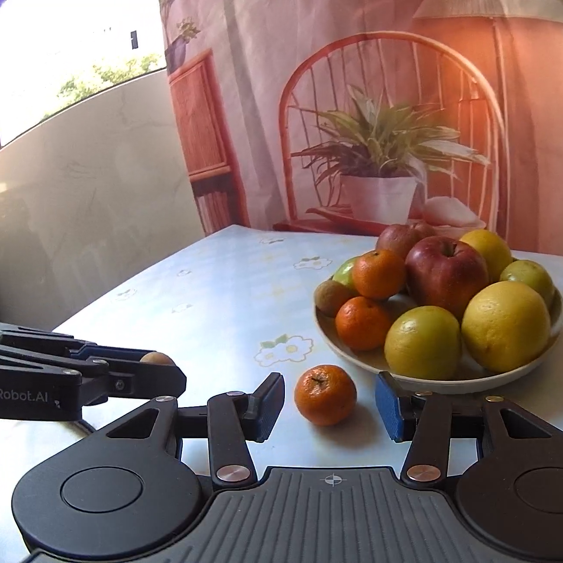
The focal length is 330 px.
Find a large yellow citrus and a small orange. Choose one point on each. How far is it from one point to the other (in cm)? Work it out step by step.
Large yellow citrus: pixel (506, 323), depth ~ 15.8 cm
Small orange: pixel (362, 321), depth ~ 21.3 cm
Gap across the image ~ 7.5 cm
Depth gap = 21.3 - 15.8 = 5.5 cm
Straight-line distance = sqrt(gap across the image**2 + depth gap**2) = sqrt(7.5**2 + 5.5**2) = 9.3 cm
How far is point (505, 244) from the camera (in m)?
0.24
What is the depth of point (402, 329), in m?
0.18
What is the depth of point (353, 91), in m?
0.45
